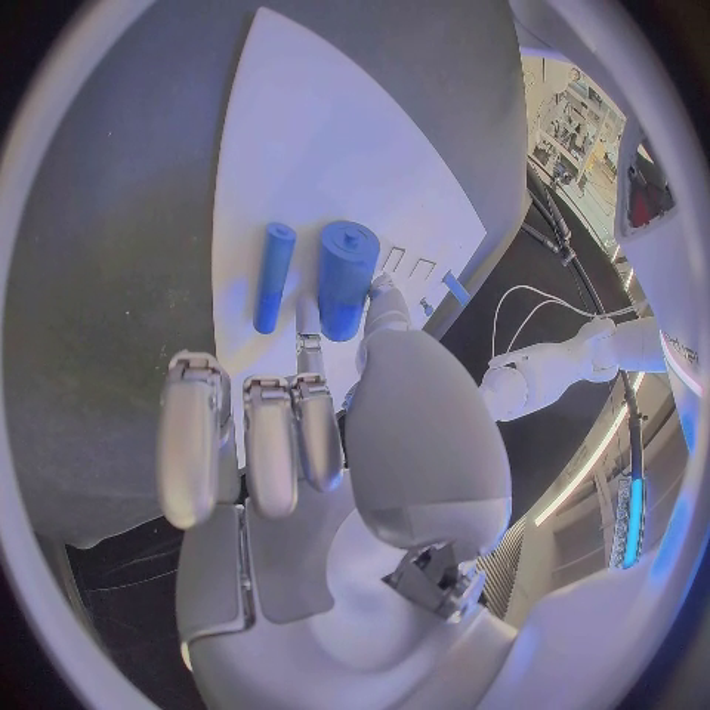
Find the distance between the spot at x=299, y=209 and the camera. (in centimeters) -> Approx. 8.8 centimeters
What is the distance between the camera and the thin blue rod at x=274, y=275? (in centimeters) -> Approx. 9.0 centimeters
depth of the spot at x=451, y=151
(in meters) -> Approx. 0.115 meters
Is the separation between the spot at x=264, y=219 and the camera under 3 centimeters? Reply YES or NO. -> NO
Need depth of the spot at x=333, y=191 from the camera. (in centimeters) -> Approx. 9.2 centimeters
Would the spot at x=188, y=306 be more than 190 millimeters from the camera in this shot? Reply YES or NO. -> NO
